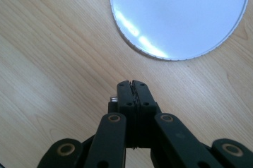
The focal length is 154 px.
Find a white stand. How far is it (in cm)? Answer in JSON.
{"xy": [180, 28], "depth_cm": 19.5}
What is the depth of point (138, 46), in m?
0.20
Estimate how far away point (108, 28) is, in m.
0.21
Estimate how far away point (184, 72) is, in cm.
21.0
